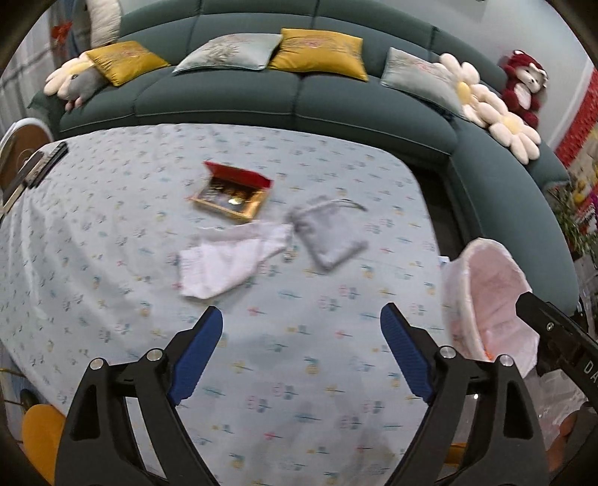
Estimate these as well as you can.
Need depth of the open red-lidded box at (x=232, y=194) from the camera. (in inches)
12.0

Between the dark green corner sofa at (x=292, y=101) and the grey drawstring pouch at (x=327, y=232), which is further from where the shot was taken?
dark green corner sofa

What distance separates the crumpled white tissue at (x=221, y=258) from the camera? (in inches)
10.4

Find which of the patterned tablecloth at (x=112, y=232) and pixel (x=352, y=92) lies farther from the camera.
pixel (x=352, y=92)

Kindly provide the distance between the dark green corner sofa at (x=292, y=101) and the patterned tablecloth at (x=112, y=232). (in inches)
28.6

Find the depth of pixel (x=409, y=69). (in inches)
30.3

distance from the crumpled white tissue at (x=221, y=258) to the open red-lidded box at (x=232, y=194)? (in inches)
3.7

